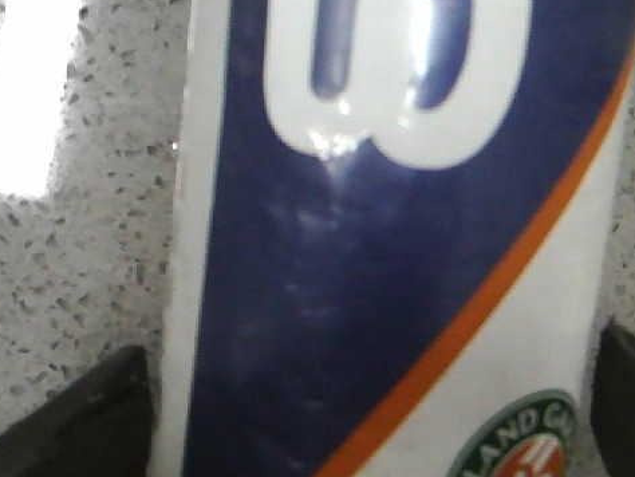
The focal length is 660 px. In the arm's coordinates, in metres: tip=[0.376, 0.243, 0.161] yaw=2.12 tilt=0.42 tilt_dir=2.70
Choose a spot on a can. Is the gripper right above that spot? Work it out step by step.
Can: pixel (409, 74)
Going straight down, the gripper lands at: (378, 386)
Gap right in the image ≈ -0.009 m, after correcting for the viewing angle (in raw pixels, the point is right of the landing spot)
Gap up in the image ≈ 0.051 m
Image right, in the arm's axes = (cos(yaw), sin(yaw)) = (cos(2.12), sin(2.12)) = (-0.522, 0.853)
Image up, in the arm's axes = (-sin(yaw), cos(yaw)) = (-0.853, -0.522)
Move = gap right × image right + gap up × image up = -0.009 × (-0.522, 0.853) + 0.051 × (-0.853, -0.522) = (-0.039, -0.034) m
Target = tip + move = (0.376, 0.243) + (-0.039, -0.034) = (0.337, 0.209) m
Length of the move = √((-0.039)² + (-0.034)²) = 0.052 m
Lined up (within 0.02 m)? 0.052 ≥ 0.02, so no
